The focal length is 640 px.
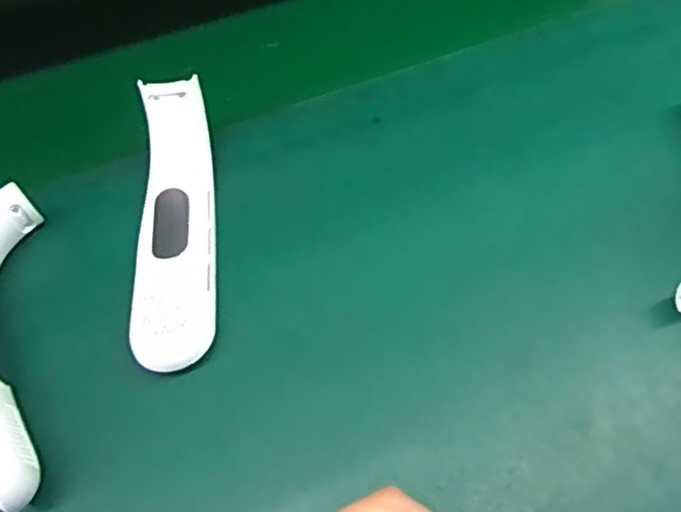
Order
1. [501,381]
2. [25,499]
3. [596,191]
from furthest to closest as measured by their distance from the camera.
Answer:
[596,191] > [501,381] > [25,499]

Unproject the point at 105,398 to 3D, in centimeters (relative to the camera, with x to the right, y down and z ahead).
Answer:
(-14.1, 8.4, 40.2)

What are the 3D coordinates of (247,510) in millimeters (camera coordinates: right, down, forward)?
(-52, 143, 379)

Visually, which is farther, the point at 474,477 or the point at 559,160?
the point at 559,160

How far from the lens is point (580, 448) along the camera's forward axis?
1.239 feet

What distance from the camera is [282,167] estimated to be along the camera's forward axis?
0.477 m

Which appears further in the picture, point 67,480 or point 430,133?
point 430,133

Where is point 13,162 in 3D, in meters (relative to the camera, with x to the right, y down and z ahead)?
(-0.248, -0.072, 0.494)

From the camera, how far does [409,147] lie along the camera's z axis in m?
0.484

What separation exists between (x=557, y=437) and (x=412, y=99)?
0.275 meters

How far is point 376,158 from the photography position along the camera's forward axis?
1.583 ft

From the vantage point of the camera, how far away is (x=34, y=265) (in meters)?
0.454

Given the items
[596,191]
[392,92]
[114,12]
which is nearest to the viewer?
[596,191]

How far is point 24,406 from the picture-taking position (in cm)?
38.9

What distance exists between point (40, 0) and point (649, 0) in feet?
4.871

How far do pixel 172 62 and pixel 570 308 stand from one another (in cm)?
38.0

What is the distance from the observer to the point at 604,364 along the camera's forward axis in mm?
401

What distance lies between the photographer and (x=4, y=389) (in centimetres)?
38.6

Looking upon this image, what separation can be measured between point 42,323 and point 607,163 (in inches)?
16.30

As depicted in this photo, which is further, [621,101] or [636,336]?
[621,101]

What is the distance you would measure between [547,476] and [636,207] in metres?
0.206

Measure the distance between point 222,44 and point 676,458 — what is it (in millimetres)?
468

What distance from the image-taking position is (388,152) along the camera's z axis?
1.584ft
